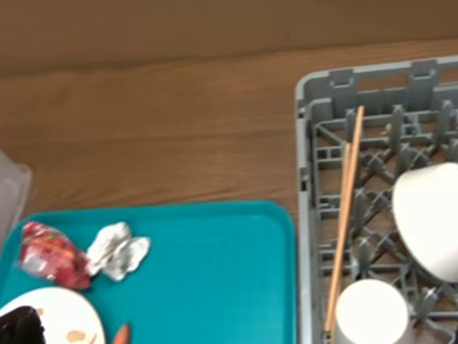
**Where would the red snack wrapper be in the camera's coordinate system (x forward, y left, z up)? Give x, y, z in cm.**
(56.8, 25.8, -11.4)

